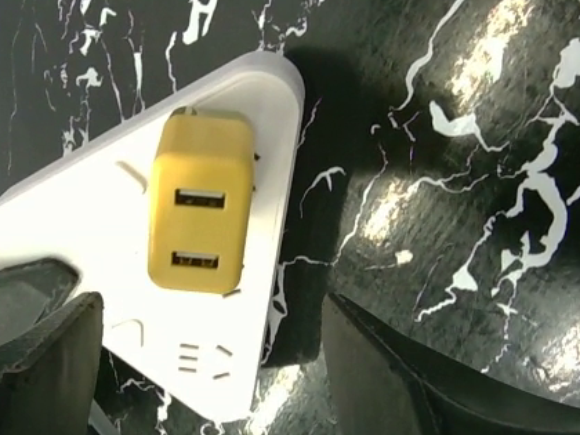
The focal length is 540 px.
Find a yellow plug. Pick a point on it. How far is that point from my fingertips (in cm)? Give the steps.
Where the fingertips would meet: pixel (210, 307), depth ≈ 14.9 cm
Yellow plug: pixel (203, 165), depth ≈ 13.4 cm
Ahead = object depth - fingertip depth = 13.4 - 14.9 = -1.5 cm
Right of the fingertips ≈ -0.1 cm
Down from the fingertips ≈ -3.7 cm
Distance = √(ahead² + right² + down²) = √((-1.5)² + (-0.1)² + (-3.7)²) = 4.0 cm
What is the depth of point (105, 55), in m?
0.264
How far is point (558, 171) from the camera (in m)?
0.144
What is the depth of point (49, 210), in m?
0.195
